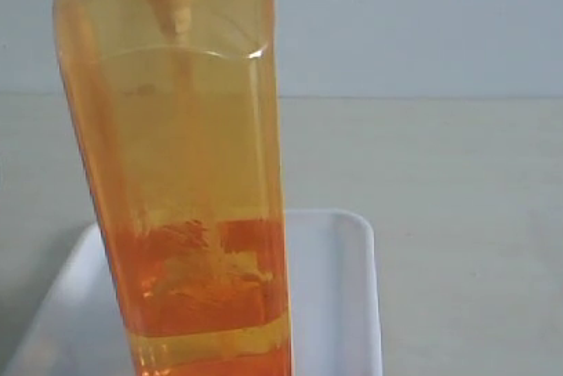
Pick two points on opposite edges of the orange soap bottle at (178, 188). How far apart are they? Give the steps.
True size ≈ 7.1 cm
Endpoints: (91, 193), (278, 183)
Size in pixels = √((278 - 91)² + (193 - 183)²) = 187 px
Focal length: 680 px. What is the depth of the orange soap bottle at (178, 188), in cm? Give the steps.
Distance from the camera = focal length × true size / size in pixels = 680 × 7.1 / 187 = 25.8 cm
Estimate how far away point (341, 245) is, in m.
0.461
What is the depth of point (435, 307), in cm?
41.1
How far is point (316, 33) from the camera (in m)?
0.629
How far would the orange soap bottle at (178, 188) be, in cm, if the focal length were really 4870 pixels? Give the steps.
Distance from the camera = focal length × true size / size in pixels = 4870 × 7.1 / 187 = 184.9 cm
